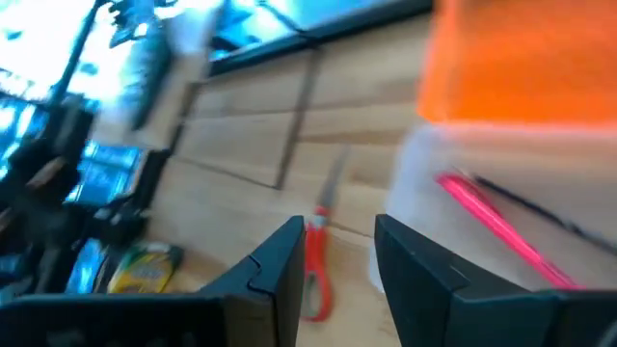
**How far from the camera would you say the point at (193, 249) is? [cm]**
49.9 cm

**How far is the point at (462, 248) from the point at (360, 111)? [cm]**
18.0 cm

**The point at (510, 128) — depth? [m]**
0.236 m

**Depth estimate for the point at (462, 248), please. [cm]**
23.5 cm

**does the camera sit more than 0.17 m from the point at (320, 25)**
Yes

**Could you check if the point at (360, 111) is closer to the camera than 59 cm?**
Yes

